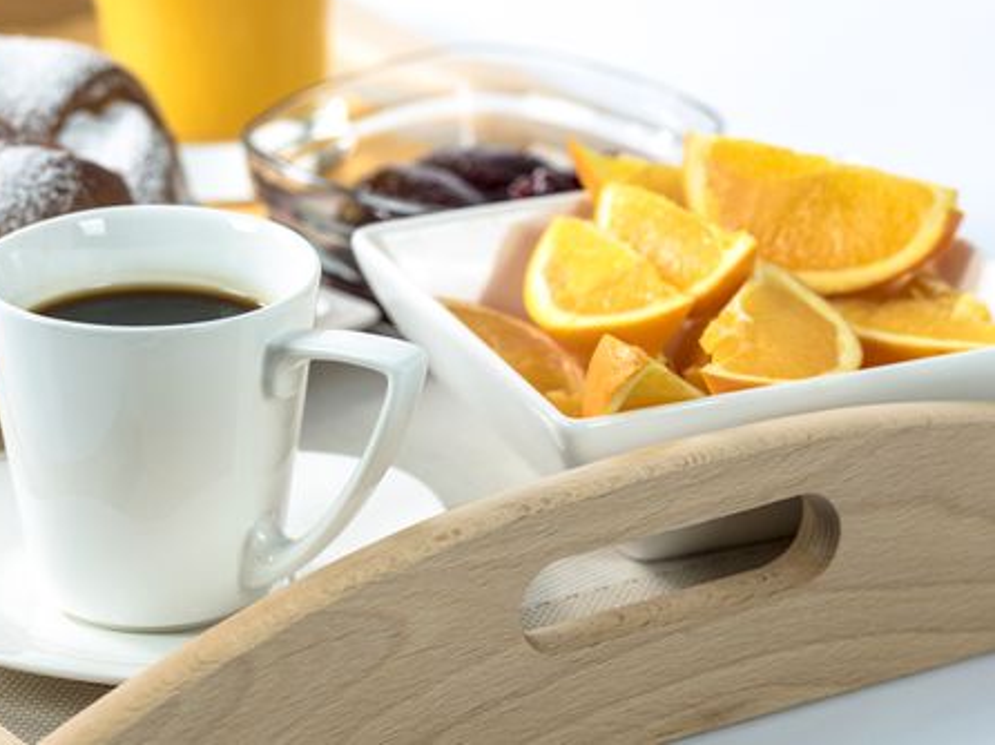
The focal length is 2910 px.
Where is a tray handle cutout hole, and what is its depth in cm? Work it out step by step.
Pixel: (679, 576)
Edge pixels: (520, 621), (839, 529)
Apparent span = √((839 - 520)² + (621 - 529)²) = 332 px
True span ≈ 8.1 cm
Depth = focal length × true span / apparent span = 2910 × 8.1 / 332 = 71.0 cm
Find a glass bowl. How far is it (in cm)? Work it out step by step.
Pixel: (445, 117)
Edge pixels: (253, 170), (708, 108)
Apparent span = √((708 - 253)² + (170 - 108)²) = 459 px
True span ≈ 15.5 cm
Depth = focal length × true span / apparent span = 2910 × 15.5 / 459 = 98.3 cm
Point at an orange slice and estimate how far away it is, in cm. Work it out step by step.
Pixel: (819, 213)
Edge pixels: (683, 172), (942, 246)
Apparent span = √((942 - 683)² + (246 - 172)²) = 269 px
True span ≈ 7.2 cm
Depth = focal length × true span / apparent span = 2910 × 7.2 / 269 = 77.9 cm
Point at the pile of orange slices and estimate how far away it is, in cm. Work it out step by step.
Pixel: (730, 279)
Edge pixels: (453, 311), (949, 244)
Apparent span = √((949 - 453)² + (311 - 244)²) = 501 px
True span ≈ 13.1 cm
Depth = focal length × true span / apparent span = 2910 × 13.1 / 501 = 76.1 cm
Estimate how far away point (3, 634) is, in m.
0.677
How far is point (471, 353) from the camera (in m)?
0.725
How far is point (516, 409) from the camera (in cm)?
70.5
